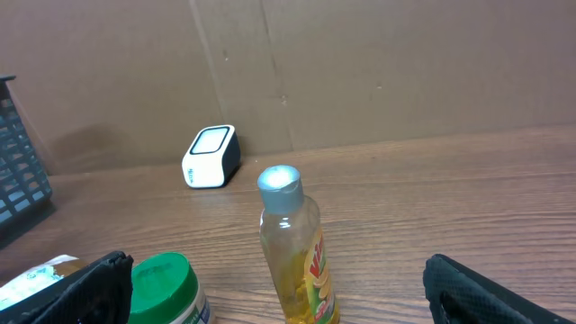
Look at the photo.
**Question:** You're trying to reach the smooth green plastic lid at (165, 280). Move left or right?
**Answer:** Hmm, left.

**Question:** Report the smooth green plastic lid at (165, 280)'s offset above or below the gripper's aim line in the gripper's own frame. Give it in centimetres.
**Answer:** You'd move 12.9 cm down.

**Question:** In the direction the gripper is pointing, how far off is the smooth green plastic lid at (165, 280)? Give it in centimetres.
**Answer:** 11.4 cm in the pointing direction.

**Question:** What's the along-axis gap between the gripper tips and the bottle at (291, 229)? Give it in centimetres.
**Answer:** 9.9 cm ahead.

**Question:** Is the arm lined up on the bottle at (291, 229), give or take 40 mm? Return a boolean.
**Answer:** false

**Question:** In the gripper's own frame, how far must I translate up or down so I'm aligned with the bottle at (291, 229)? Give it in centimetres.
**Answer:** Move 6.2 cm down.

